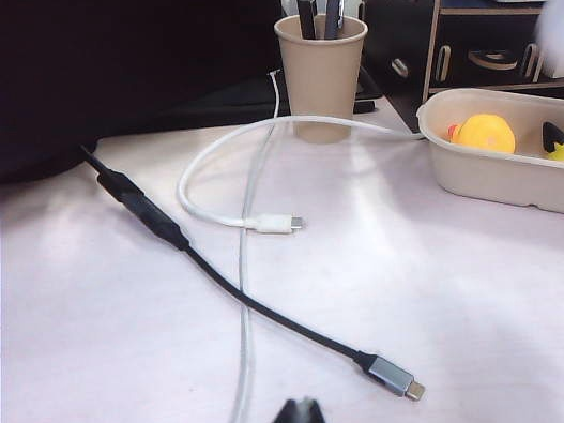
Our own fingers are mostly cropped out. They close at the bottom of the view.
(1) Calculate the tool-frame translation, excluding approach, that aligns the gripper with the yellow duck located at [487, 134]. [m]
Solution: Right: 0.111m, down: 0.044m
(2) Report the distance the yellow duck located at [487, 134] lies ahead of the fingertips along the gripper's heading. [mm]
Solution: About 298mm
